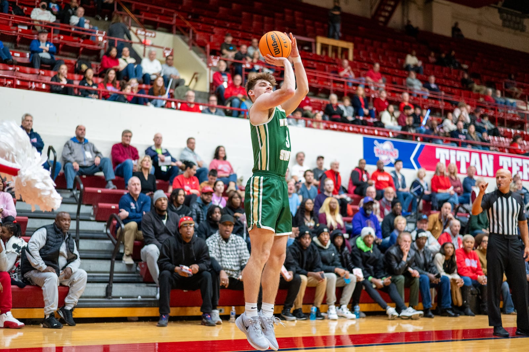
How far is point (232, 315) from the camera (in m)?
7.426
